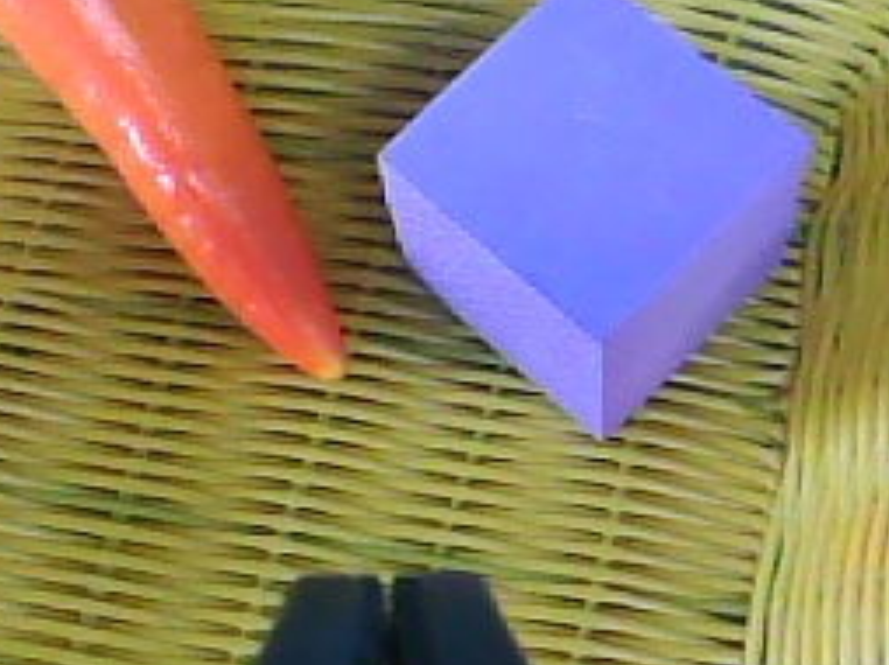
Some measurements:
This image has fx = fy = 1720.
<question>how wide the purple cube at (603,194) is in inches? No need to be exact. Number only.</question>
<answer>3</answer>
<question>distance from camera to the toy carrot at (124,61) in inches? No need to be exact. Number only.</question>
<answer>14</answer>
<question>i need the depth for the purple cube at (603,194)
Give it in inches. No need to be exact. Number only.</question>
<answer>13</answer>
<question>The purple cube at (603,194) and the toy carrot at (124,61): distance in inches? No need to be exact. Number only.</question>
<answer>4</answer>
